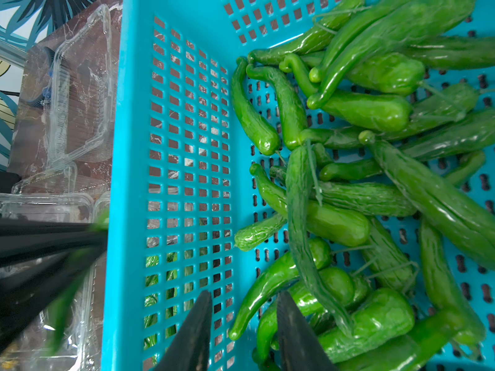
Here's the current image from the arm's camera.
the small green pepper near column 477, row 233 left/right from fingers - 119 mm to the right
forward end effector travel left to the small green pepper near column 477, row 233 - 23 mm
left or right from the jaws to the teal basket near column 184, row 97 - left
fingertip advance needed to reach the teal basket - 119 mm
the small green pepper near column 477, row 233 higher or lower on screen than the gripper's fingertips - higher
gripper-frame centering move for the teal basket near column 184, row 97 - 49 mm to the left, 70 mm up
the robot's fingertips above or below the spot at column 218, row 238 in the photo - below
